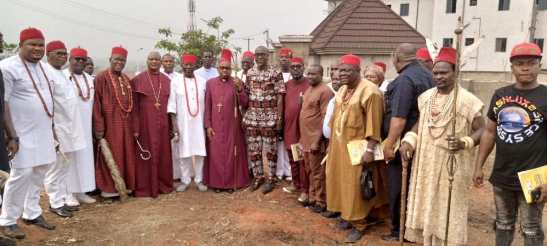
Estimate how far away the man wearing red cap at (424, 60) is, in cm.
466.0
